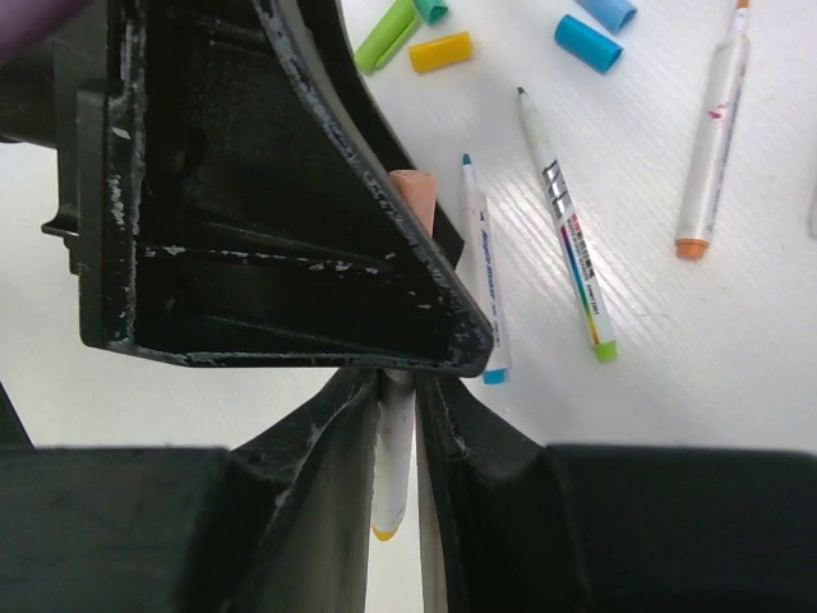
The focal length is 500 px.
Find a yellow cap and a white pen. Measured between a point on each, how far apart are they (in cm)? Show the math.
Yellow cap: pixel (435, 54), depth: about 24.7 cm
White pen: pixel (728, 70), depth: about 20.7 cm
Difference in the image plane: about 12.3 cm
Depth difference = 24.7 - 20.7 = 4.0 cm
Total distance = sqrt(difference in the image plane^2 + depth difference^2) = sqrt(12.3^2 + 4.0^2) = 12.9 cm
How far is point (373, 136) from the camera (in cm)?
16.3
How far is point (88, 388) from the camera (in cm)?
32.1
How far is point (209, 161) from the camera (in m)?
0.095
